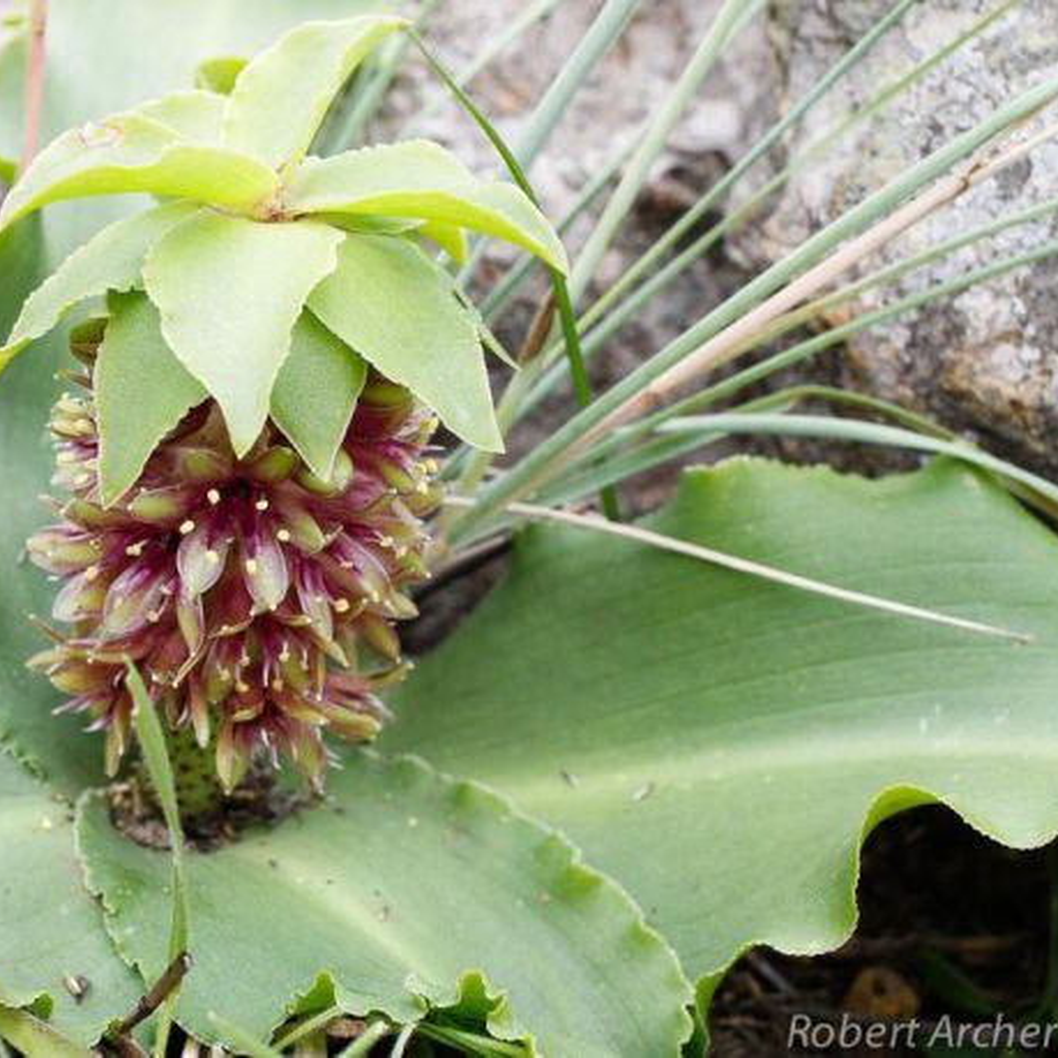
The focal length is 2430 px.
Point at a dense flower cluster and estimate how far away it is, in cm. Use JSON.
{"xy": [240, 579], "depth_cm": 29.9}
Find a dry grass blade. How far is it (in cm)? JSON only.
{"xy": [752, 565], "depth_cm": 33.5}
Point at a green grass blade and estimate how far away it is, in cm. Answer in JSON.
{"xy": [554, 273], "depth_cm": 31.3}
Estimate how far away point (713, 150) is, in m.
0.40
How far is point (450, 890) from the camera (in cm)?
31.8
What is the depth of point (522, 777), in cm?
34.1
